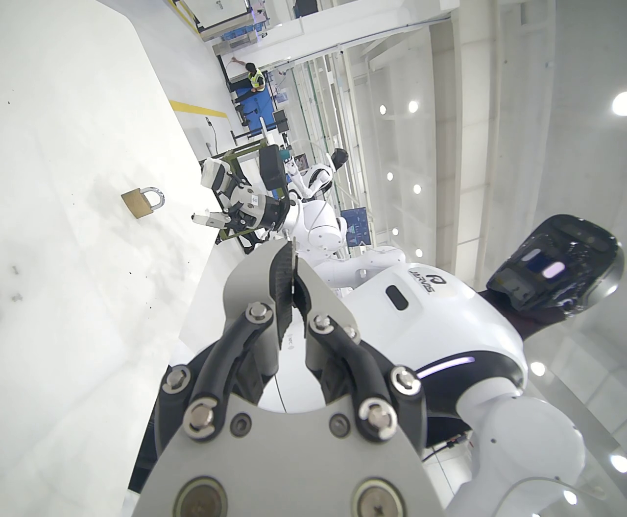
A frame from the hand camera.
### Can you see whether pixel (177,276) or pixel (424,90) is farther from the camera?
pixel (424,90)

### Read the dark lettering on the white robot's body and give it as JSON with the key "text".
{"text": "JARVIS"}

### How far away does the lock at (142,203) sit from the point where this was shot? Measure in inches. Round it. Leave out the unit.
15

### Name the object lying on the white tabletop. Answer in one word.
Padlock

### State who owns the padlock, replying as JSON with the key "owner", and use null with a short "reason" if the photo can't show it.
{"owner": null, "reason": "The photo doesn't show who owns the padlock."}

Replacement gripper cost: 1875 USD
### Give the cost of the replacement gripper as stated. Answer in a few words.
1875 USD

